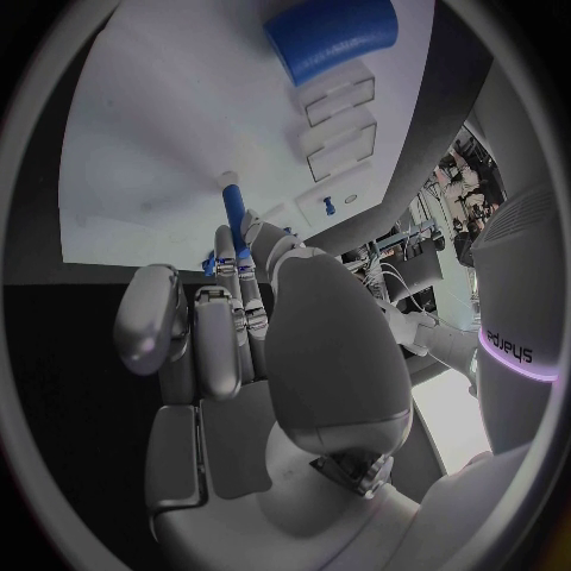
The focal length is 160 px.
**So how far away from us is the spot at [202, 265] in this picture?
A. 28.0 centimetres B. 56.0 centimetres C. 7.0 centimetres D. 14.0 centimetres**
A

**From the spot at [340, 199], how far is the spot at [315, 215]?
A. 4.9 centimetres B. 2.0 centimetres C. 3.1 centimetres**
A

**Measure the straight-line distance from the spot at [359, 213] to the spot at [163, 250].
A. 23.8 centimetres B. 38.8 centimetres C. 14.7 centimetres D. 63.1 centimetres**
B

**Please report the distance between the lens and the spot at [340, 199].
A. 22.9 centimetres B. 9.0 centimetres C. 14.3 centimetres D. 36.7 centimetres**
A

**Estimate, in the real 3D scene, the distance from the spot at [419, 271] to the spot at [273, 186].
A. 299.0 centimetres B. 554.4 centimetres C. 161.3 centimetres**
C

